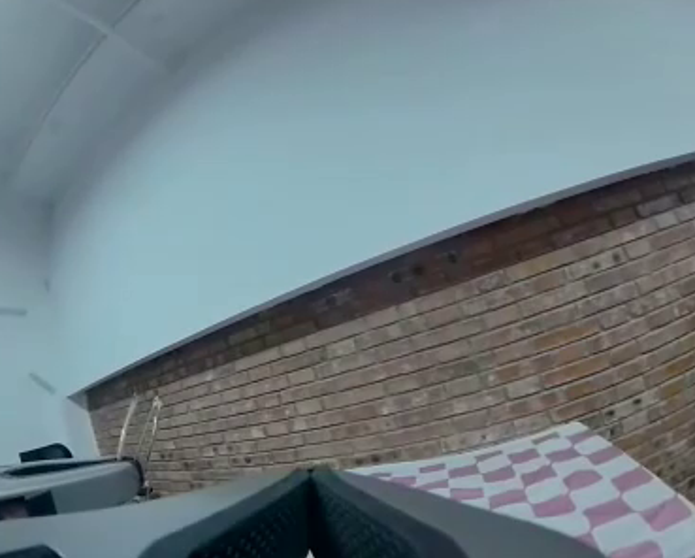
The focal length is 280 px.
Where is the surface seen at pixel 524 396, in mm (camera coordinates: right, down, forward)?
(563, 344, 774)

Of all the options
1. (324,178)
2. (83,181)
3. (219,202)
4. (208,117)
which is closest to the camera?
(324,178)

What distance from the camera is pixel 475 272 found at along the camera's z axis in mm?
895

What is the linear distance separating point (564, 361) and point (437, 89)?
95.8 cm

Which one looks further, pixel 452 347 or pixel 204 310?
pixel 204 310

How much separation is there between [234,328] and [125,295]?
70.1cm

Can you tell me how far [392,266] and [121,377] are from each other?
171.5 centimetres

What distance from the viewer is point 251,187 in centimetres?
106.2

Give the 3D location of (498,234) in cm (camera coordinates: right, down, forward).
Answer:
(48.8, -15.4, 89.5)

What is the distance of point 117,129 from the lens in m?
1.582

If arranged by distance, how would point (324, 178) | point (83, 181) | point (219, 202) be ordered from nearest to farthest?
point (324, 178) → point (219, 202) → point (83, 181)

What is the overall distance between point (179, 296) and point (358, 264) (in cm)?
78.3

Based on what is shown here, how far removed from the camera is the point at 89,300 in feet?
4.538

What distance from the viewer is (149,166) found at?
4.401 feet

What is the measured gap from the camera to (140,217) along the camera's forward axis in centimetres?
129.2

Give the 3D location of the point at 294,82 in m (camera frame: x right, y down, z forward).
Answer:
(-0.199, -0.827, 1.096)

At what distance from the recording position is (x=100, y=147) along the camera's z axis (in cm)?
164.1

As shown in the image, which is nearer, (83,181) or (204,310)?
(204,310)

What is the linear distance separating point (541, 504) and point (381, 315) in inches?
27.40

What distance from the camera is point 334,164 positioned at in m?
0.964

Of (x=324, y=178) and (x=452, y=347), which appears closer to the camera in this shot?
(x=452, y=347)

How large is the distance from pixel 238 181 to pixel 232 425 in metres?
1.027

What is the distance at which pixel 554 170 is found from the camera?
749 millimetres
